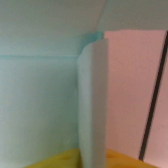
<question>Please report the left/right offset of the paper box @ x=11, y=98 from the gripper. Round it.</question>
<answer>Roughly 4 cm to the left.</answer>
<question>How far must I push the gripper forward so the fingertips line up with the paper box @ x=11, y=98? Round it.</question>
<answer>1 cm forward.</answer>
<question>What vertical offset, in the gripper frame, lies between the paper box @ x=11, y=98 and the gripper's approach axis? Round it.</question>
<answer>It's 3 cm up.</answer>
